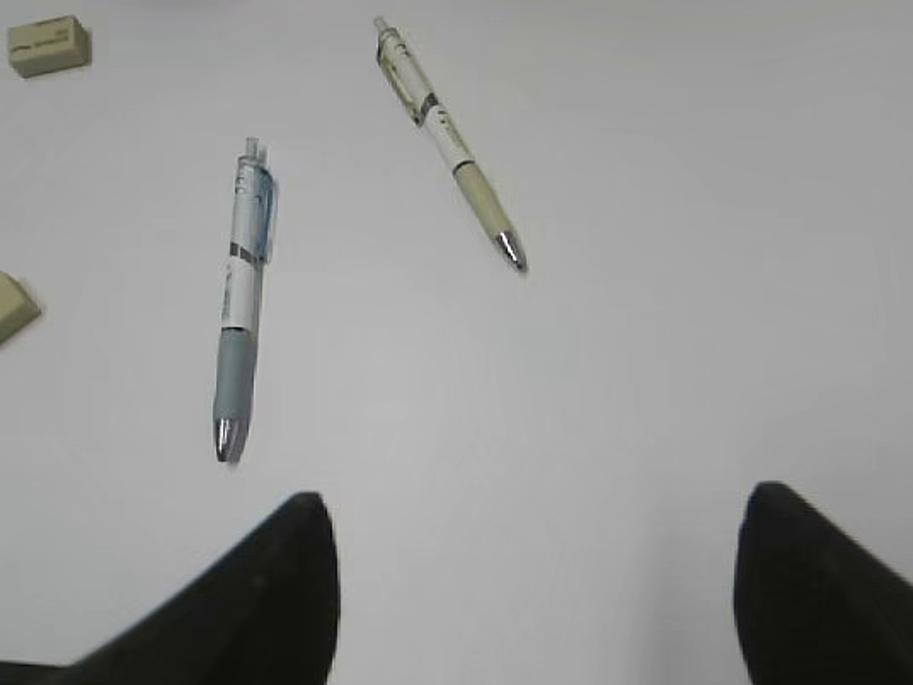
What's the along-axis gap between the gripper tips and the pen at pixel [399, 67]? 309 millimeters
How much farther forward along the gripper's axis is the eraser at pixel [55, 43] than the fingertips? 323 millimeters
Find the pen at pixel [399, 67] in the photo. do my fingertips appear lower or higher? lower
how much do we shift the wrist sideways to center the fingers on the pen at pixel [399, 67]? left 58 millimeters
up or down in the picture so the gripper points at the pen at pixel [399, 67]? up
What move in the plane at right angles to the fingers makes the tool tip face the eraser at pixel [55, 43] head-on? left 217 millimeters, then up 53 millimeters
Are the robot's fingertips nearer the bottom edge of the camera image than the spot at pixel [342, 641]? no
